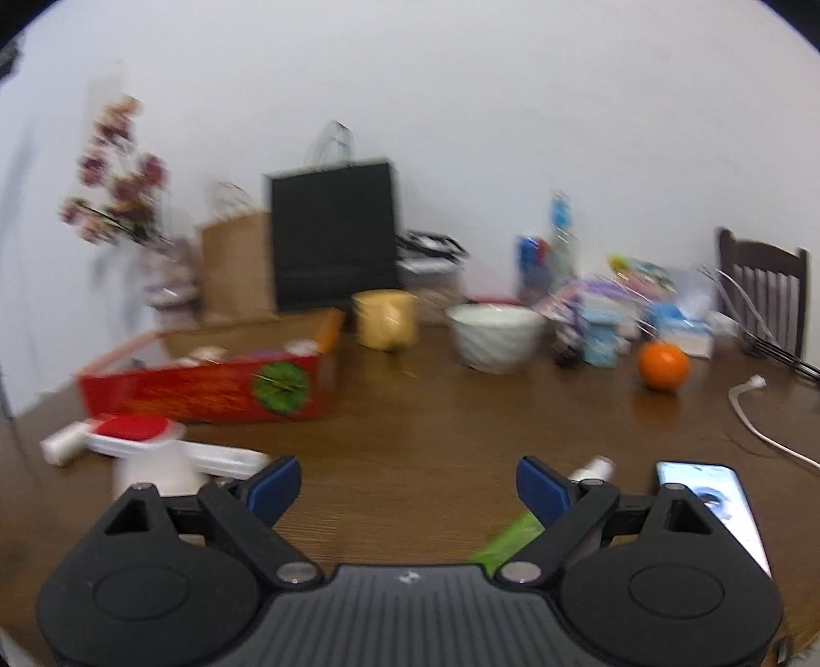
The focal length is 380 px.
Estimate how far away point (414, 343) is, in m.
0.620
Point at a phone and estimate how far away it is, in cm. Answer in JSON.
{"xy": [718, 503], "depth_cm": 18.3}
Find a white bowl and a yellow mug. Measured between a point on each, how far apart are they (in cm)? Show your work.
White bowl: at (495, 336), depth ≈ 44.3 cm
Yellow mug: at (387, 318), depth ≈ 55.2 cm
Offset across the image ≈ 13.8 cm
Depth offset = 55.2 - 44.3 = 10.9 cm
Distance = √(offset across the image² + depth offset²) = √(13.8² + 10.9²) = 17.6 cm
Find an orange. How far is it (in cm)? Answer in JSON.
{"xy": [662, 366], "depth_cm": 36.7}
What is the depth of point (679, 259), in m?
0.742
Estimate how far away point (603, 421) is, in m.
0.335
